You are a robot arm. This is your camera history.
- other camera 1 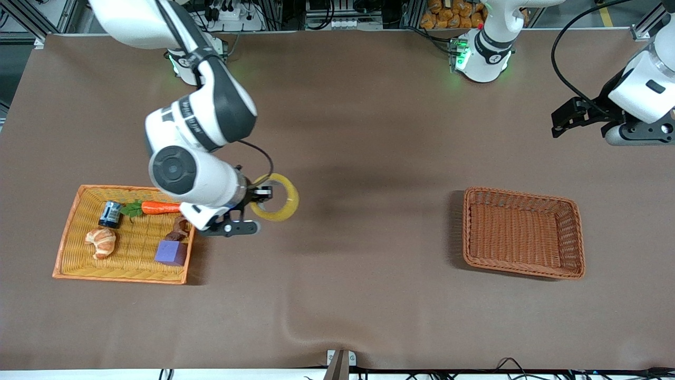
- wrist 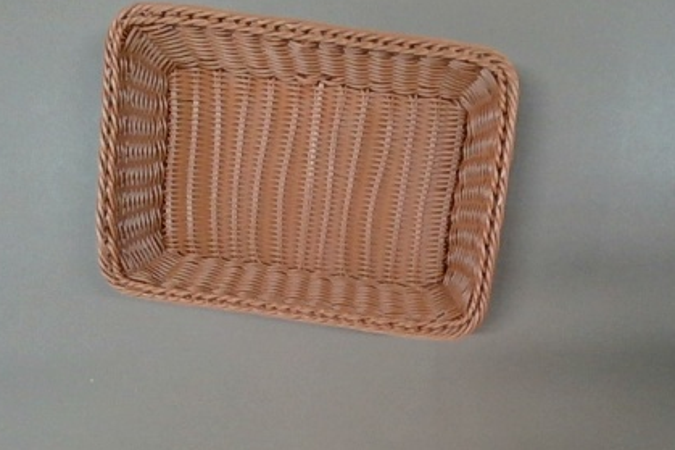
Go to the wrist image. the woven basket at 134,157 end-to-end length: 14 inches
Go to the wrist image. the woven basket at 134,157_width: 10 inches
